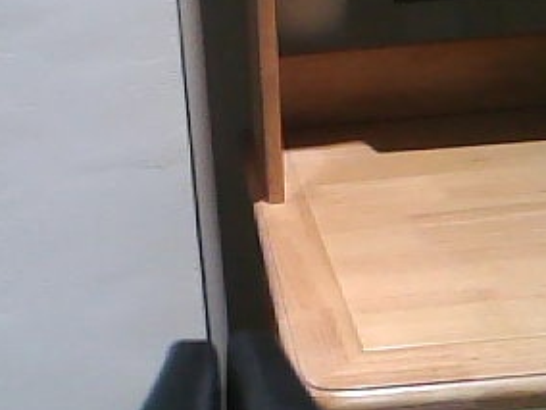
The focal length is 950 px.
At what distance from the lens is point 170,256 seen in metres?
0.83

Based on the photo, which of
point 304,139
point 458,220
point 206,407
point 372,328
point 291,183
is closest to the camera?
point 206,407

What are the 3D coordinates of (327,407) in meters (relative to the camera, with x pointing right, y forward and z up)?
(0.031, 0.549, -0.114)

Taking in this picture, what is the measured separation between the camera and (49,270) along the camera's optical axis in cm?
83.0

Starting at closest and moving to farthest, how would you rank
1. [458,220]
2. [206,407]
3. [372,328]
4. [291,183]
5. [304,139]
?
[206,407]
[372,328]
[458,220]
[291,183]
[304,139]

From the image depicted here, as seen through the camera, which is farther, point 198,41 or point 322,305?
point 198,41

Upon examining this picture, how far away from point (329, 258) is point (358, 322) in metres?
0.10

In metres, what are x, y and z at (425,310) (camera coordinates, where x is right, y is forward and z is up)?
(0.099, 0.635, -0.069)

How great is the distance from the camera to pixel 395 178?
0.87 m

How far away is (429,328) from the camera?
0.61m

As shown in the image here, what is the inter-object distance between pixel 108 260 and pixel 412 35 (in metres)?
0.43

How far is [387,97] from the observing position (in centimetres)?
103.4

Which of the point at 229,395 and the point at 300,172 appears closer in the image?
the point at 229,395

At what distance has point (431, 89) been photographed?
1.03m

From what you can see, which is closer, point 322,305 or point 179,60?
point 322,305

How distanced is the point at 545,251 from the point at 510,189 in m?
0.13

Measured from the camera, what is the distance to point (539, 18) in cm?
104.7

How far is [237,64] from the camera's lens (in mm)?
967

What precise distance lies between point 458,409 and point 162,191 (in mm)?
347

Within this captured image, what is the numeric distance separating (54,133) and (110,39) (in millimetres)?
93

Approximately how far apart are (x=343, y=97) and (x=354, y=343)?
47.7 centimetres

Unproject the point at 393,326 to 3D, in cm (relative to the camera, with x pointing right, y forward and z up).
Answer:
(7.6, 61.7, -7.7)

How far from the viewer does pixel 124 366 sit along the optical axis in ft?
2.86
